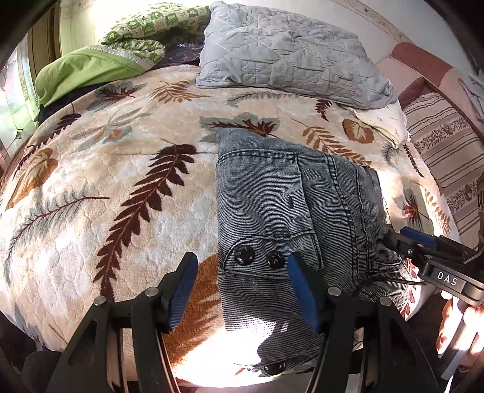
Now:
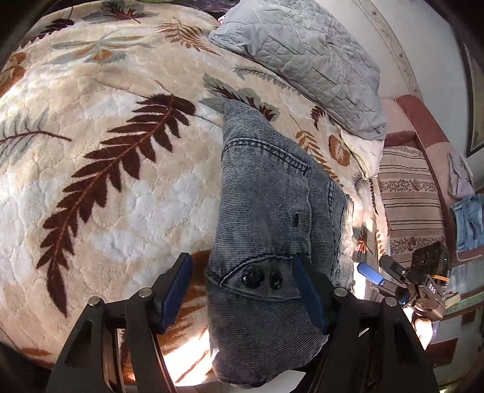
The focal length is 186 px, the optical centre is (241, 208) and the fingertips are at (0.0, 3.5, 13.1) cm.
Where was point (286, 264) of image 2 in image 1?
[288, 244]
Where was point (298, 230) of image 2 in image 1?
[295, 210]
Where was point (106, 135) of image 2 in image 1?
[133, 188]
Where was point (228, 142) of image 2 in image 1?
[217, 162]
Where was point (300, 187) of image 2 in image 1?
[290, 173]
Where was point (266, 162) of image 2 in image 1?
[247, 164]
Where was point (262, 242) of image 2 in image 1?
[250, 225]
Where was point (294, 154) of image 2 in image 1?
[276, 149]
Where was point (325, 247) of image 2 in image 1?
[332, 219]
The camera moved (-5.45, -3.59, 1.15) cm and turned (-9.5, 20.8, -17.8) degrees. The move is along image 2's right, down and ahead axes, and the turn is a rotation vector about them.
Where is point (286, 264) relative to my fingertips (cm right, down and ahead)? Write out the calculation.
Same point in image 1: (288, 244)
Lens distortion: small
Without the rotation = (288, 244) rotated by (9.5, -20.8, 17.8) degrees = (212, 214)
Parallax in x = 212 - 286 = -74 px
Pixels from centre = 212 - 241 = -29 px
Depth = (focal length · move right - pixels from centre · move ahead) / parallax = (186 · (-5.45) - (-29) · 1.15) / (-74) = (-1013.7 - (-33.35)) / (-74) = -980.35 / (-74) = 13.2 cm
Right of the camera ≈ 3.4 cm
Down from the camera ≈ 4.2 cm
Offset = (right, down, depth) - fingertips = (3.4, 4.2, 13.2) - (0.0, 3.5, 13.1) = (3.4, 0.7, 0.1) cm
Between the fingers? maybe
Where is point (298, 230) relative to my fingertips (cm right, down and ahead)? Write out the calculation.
Same point in image 1: (295, 210)
Lens distortion: small
Without the rotation = (295, 210) rotated by (9.5, -20.8, 17.8) degrees = (229, 185)
Parallax in x = 229 - 298 = -69 px
Pixels from centre = 229 - 241 = -12 px
Depth = (focal length · move right - pixels from centre · move ahead) / parallax = (186 · (-5.45) - (-12) · 1.15) / (-69) = (-1013.7 - (-13.8)) / (-69) = -999.9 / (-69) = 14.5 cm
Right of the camera ≈ 4.6 cm
Down from the camera ≈ 1.8 cm
Offset = (right, down, depth) - fingertips = (4.6, 1.8, 14.5) - (0.0, 3.5, 13.1) = (4.6, -1.7, 1.4) cm
Between the fingers? no
